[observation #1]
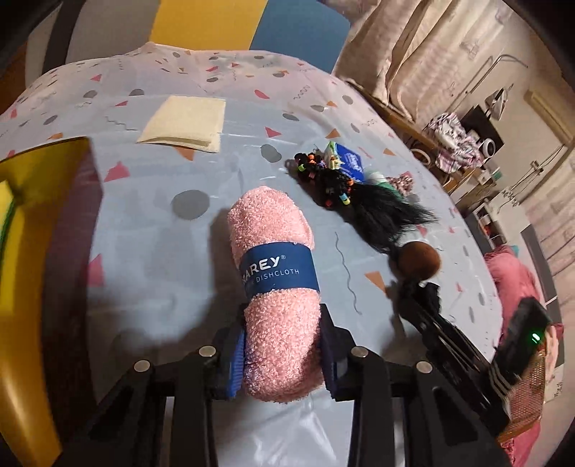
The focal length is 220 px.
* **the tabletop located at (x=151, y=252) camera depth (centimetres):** 13.2
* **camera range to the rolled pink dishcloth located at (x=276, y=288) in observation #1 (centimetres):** 10.4
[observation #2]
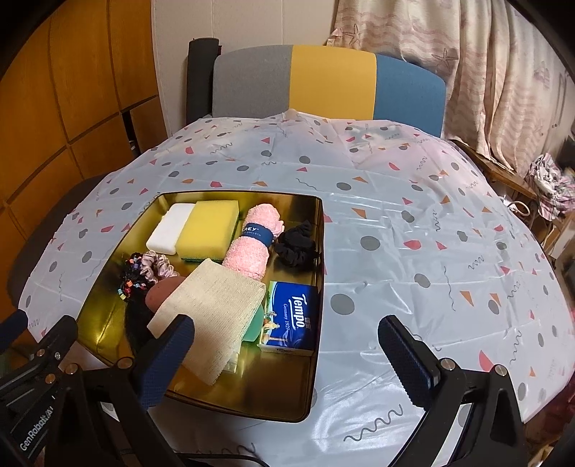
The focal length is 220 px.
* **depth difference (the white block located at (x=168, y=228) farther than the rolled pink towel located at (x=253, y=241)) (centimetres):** 4.4
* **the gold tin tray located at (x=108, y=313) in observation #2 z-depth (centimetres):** 22.1
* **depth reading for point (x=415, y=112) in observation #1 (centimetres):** 98.1
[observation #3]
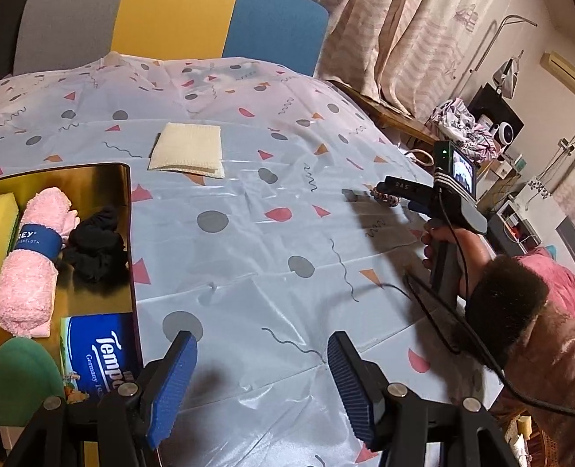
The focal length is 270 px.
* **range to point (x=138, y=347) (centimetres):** 11.7
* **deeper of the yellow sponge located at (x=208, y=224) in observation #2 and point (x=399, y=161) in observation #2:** point (x=399, y=161) in observation #2
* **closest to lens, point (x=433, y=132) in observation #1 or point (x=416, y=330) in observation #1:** point (x=416, y=330) in observation #1
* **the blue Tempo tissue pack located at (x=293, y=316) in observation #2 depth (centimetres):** 20.8
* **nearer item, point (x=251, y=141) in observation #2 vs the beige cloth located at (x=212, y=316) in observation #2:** beige cloth located at (x=212, y=316) in observation #2
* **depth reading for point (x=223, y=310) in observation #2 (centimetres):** 18.4
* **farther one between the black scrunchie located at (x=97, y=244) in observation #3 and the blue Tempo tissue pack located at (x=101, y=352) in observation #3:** black scrunchie
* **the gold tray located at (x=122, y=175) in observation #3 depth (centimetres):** 20.6
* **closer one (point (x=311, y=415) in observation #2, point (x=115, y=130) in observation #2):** point (x=311, y=415) in observation #2
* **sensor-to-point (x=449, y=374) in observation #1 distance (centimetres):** 11.0
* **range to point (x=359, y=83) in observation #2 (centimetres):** 71.2
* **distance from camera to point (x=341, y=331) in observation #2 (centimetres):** 22.7
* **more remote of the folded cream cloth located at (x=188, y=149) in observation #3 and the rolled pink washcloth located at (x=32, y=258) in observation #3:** folded cream cloth
